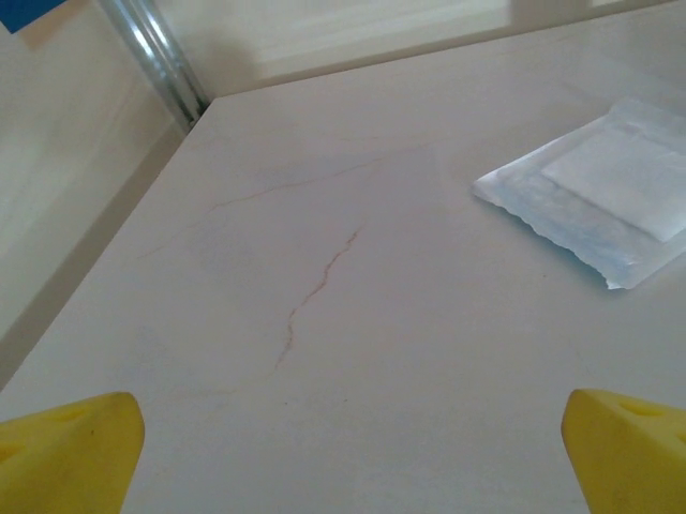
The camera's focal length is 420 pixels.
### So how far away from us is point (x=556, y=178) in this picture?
Estimated at 22.5 centimeters.

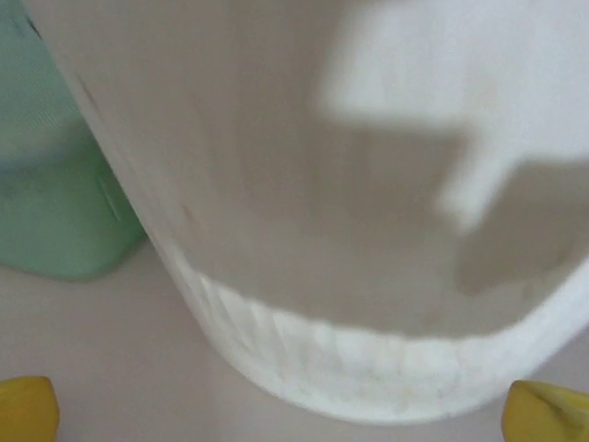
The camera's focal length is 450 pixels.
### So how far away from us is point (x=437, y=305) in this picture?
Estimated at 11.4 centimeters.

